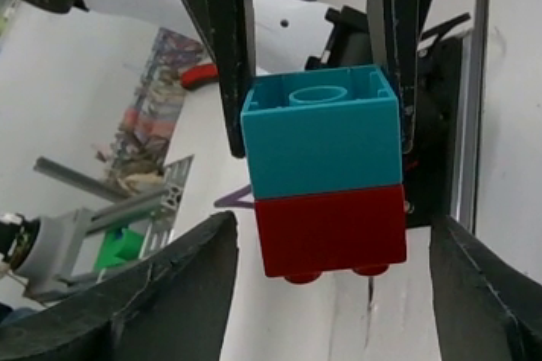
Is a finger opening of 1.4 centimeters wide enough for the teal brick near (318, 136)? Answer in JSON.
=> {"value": false}
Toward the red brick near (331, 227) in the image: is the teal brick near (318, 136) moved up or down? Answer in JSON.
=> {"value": "down"}
